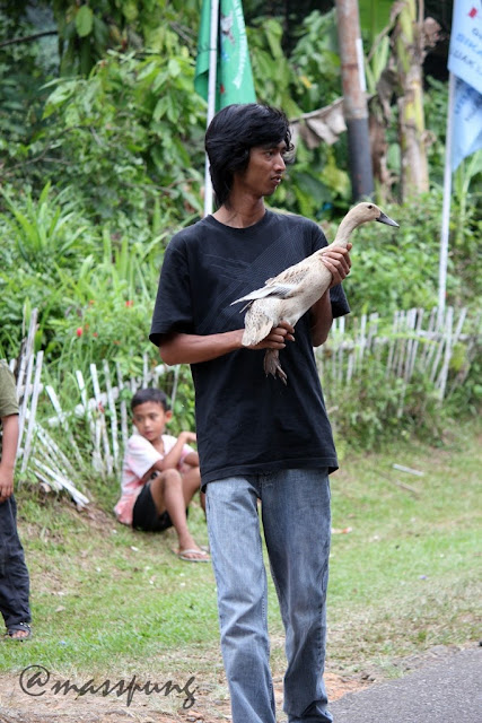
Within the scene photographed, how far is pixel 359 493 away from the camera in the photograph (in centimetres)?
1680

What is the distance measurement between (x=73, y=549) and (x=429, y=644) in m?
3.62

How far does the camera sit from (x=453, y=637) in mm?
9617

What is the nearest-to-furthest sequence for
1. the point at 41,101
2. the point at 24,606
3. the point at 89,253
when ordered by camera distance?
the point at 24,606 → the point at 89,253 → the point at 41,101

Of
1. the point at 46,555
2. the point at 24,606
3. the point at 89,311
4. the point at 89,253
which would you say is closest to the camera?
the point at 24,606

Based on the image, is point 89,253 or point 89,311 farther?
point 89,253

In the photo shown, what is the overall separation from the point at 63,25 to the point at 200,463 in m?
16.4

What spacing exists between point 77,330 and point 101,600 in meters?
3.70

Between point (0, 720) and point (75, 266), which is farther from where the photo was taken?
point (75, 266)

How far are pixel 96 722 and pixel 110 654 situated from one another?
5.83 ft

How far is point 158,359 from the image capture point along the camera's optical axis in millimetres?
14991

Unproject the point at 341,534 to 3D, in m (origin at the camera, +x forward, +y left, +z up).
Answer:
(14.83, -0.74, -1.28)

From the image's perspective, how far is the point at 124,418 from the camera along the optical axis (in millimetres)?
14363

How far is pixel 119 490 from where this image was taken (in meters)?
14.1

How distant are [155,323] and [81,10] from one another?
15658 millimetres

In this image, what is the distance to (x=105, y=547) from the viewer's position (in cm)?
1287

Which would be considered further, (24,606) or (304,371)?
(24,606)

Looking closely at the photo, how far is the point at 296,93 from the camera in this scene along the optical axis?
27.9 meters

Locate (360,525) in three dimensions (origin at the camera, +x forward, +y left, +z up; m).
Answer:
(15.37, -0.92, -1.26)

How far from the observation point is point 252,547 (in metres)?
6.10

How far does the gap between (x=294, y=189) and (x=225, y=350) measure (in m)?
19.6

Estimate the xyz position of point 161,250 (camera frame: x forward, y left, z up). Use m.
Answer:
(19.06, 0.75, 1.06)

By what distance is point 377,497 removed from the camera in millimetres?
16710
